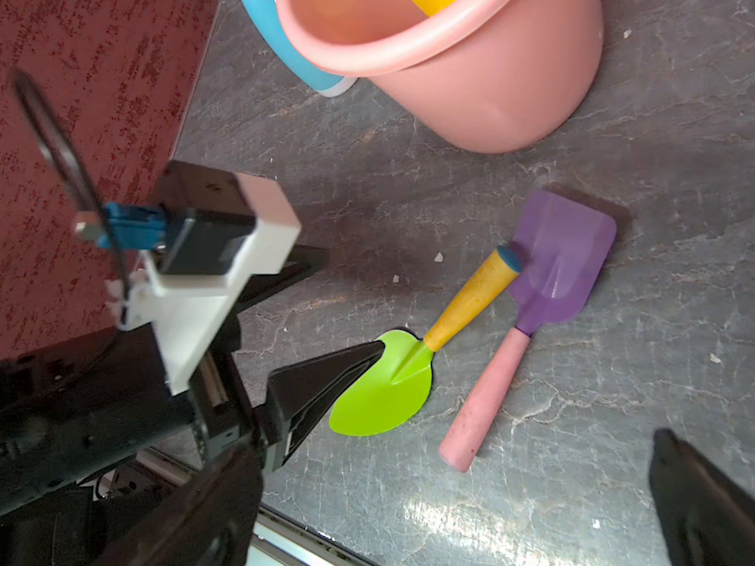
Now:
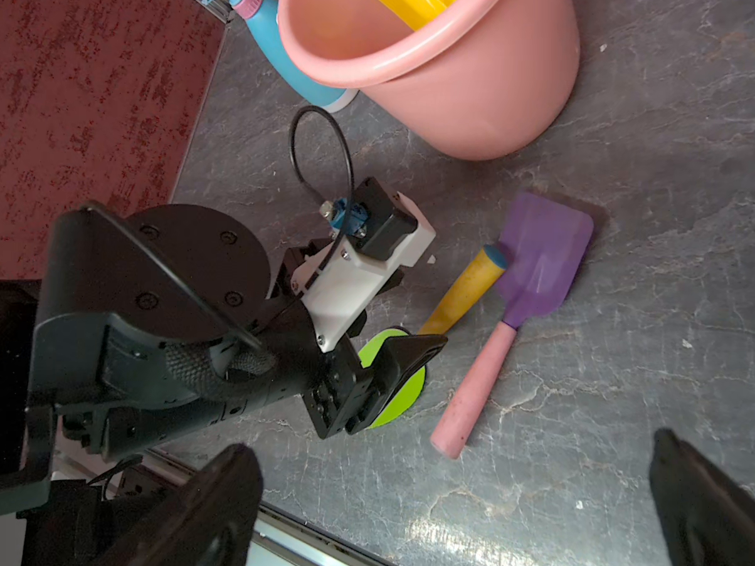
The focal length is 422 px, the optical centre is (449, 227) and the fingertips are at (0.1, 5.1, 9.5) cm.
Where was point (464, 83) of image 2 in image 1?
[479, 73]
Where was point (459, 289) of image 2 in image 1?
[470, 291]
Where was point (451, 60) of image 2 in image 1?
[466, 49]
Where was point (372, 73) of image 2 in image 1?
[380, 62]
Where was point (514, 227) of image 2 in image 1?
[529, 226]
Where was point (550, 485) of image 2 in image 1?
[565, 502]
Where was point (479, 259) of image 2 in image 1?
[491, 259]
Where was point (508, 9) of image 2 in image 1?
out of view
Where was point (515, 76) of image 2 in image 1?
[534, 67]
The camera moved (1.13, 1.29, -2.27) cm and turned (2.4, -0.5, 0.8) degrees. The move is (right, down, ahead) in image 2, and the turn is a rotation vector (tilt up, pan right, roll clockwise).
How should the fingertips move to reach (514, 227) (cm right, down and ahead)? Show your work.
In image 1: (529, 226)
Lens distortion: small
Without the rotation = (529, 226) rotated by (-2.4, 0.5, -0.8) degrees = (533, 243)
Disparity in x = 533 - 514 = 19 px
Pixels from centre = 533 - 449 = 84 px
Depth = (focal length * move right - pixels from centre * move ahead) / disparity = (422 * 1.13 - 84 * (-2.27)) / 19 = (476.86 - (-190.68)) / 19 = 667.54 / 19 = 35.1 cm
Right of the camera = (x - centre x) * depth / focal length = (514 - 449) * 35.1 / 422 = 5.4 cm
Down from the camera = (y - centre y) * depth / focal length = (227 - 227) * 35.1 / 422 = 0.0 cm
Offset = (right, down, depth) - fingertips = (5.4, 0.0, 35.1) - (0.1, 5.1, 9.5) = (5.3, -5.1, 25.6) cm
Between the fingers? no
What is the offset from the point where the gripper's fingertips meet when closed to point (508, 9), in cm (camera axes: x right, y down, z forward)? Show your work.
In image 1: out of view, so can't triangulate
Depth by eye: about 25.0 cm
Right of the camera: about 3.5 cm
Down from the camera: about -12.0 cm
Offset = (right, down, depth) - fingertips = (3.5, -12.0, 25.0) - (0.1, 5.1, 9.5) = (3.4, -17.1, 15.5) cm
Between the fingers? no
